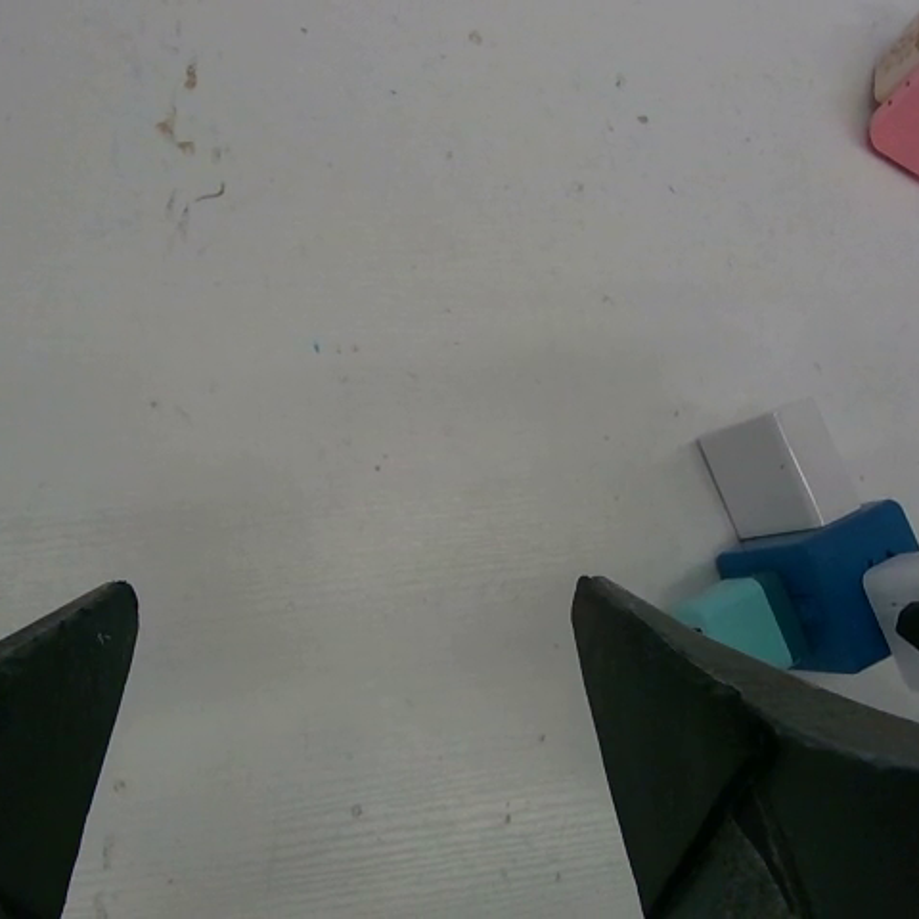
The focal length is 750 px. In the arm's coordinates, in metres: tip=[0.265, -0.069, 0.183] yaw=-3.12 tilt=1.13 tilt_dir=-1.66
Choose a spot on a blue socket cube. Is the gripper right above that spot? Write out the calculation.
Blue socket cube: pixel (820, 563)
Going straight down, the gripper lands at: (282, 635)
Offset right in the picture ≈ 0.216 m
Offset up in the picture ≈ 0.027 m
Picture right, in the arm's axes = (cos(yaw), sin(yaw)) = (cos(-3.12), sin(-3.12)) = (-1.000, -0.022)
Picture up, in the arm's axes = (-sin(yaw), cos(yaw)) = (0.022, -1.000)
Move = offset right · picture right + offset up · picture up = 0.216 · (-1.000, -0.022) + 0.027 · (0.022, -1.000) = (-0.215, -0.032) m
New position = tip + move = (0.265, -0.069) + (-0.215, -0.032) = (0.050, -0.101) m
Distance to move = √((-0.215)² + (-0.032)²) = 0.217 m
Lined up (within 0.02 m)? 0.217 ≥ 0.02, so no
